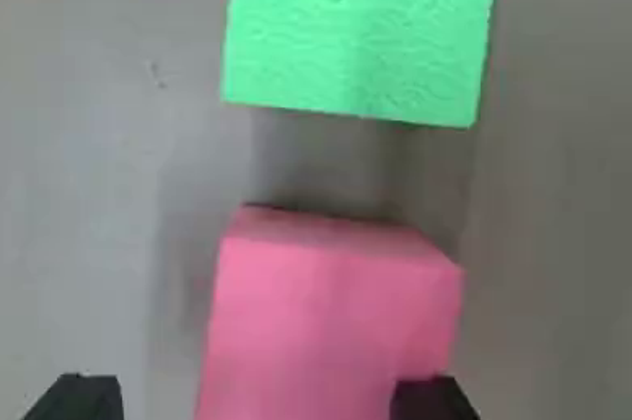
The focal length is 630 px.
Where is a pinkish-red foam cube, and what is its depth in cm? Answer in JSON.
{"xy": [333, 308], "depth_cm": 13.9}
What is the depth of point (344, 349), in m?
0.140
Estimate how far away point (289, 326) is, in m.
0.139
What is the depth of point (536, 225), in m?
0.208
